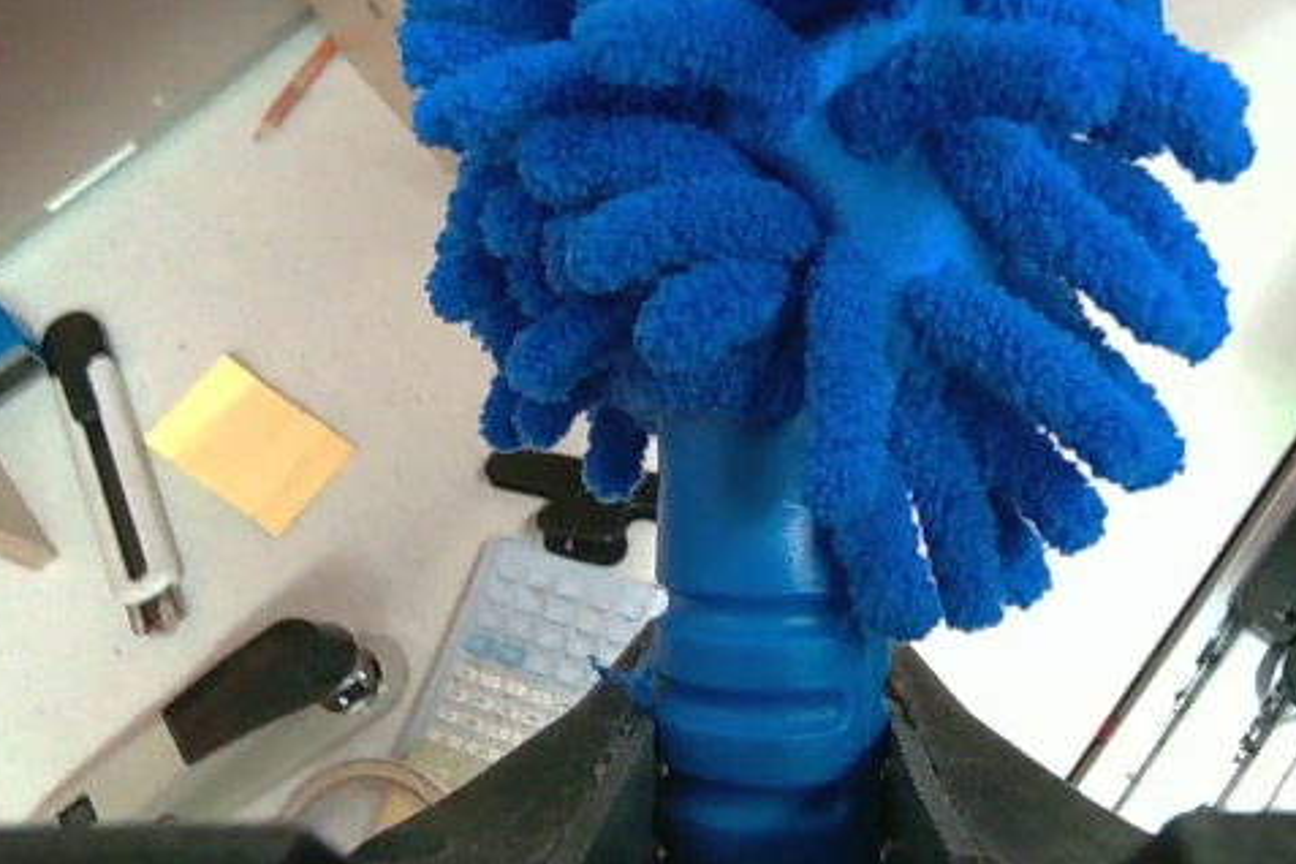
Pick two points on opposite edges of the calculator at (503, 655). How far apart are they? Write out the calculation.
Actual span ~ 10.0 cm
Opposite edges: (408, 762), (584, 566)
Apparent span = sqrt((584 - 408)**2 + (762 - 566)**2) = 263 px
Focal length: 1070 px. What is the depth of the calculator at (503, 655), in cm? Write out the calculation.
Distance from the camera = focal length * actual span / apparent span = 1070 * 10.0 / 263 = 40.7 cm
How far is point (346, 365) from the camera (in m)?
0.483
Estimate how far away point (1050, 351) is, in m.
0.087
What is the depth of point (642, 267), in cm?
8.6
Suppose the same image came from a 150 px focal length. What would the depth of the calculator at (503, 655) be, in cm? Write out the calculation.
Distance from the camera = focal length * actual span / apparent span = 150 * 10.0 / 263 = 5.7 cm
